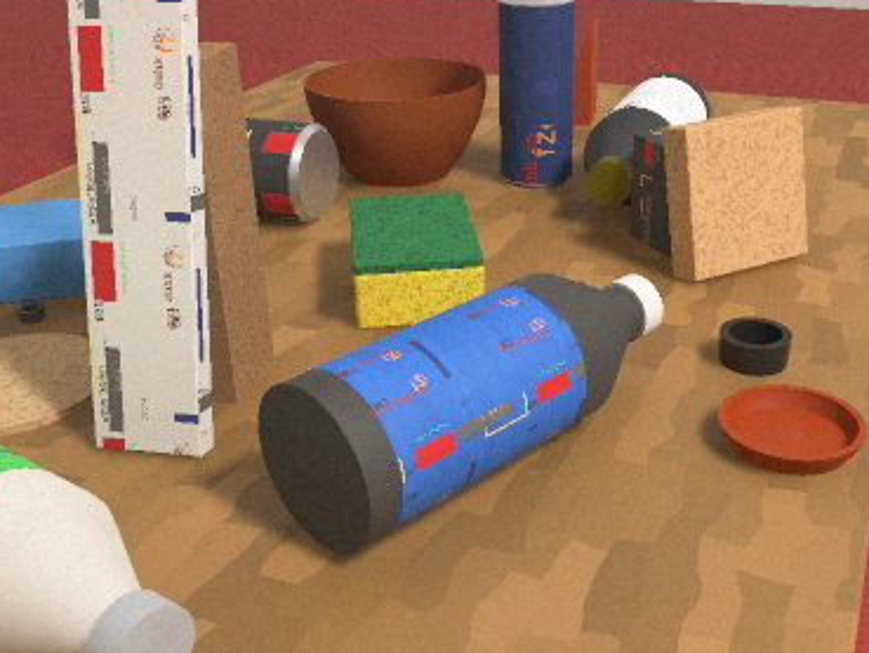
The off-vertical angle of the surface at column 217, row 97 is 0°.
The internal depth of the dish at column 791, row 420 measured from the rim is 0.8 centimetres.
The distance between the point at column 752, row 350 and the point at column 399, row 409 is 20.7 centimetres.
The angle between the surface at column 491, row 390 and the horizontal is 59°.
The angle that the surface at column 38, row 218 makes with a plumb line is 90°.
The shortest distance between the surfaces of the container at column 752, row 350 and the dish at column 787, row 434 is 2.7 centimetres.
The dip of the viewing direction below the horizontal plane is 26°.
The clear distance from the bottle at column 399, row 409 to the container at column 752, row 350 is 3.6 centimetres.
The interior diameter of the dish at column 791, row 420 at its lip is 5.6 centimetres.
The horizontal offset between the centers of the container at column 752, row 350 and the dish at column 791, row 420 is 7.6 centimetres.
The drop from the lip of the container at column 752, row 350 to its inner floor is 1.3 centimetres.
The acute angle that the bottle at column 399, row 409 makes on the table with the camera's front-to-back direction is 49°.
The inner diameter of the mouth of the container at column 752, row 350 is 2.7 centimetres.
